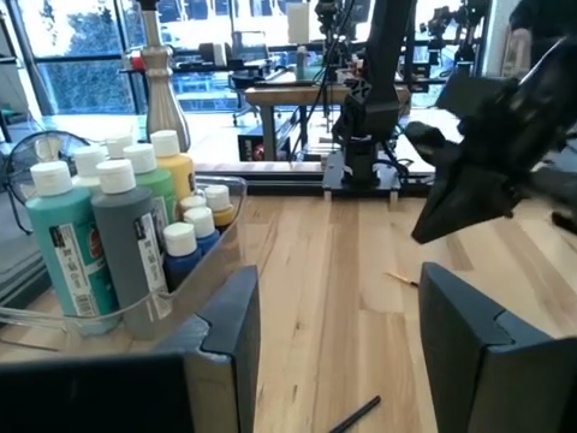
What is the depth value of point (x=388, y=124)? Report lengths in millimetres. 588 millimetres
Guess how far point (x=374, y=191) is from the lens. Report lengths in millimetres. 631 millimetres
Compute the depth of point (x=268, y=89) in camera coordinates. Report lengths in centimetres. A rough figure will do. 188 centimetres
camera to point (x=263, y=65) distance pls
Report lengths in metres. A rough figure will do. 3.52 metres
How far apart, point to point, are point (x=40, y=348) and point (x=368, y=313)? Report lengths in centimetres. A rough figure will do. 32 centimetres
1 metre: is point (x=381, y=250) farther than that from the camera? nope
